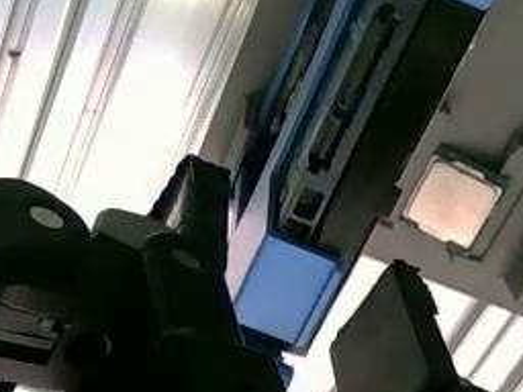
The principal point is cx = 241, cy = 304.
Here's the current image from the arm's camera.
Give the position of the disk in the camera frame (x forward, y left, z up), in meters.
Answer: (0.188, -0.022, 0.041)
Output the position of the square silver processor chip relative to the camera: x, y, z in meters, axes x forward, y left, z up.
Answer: (0.344, -0.092, 0.043)
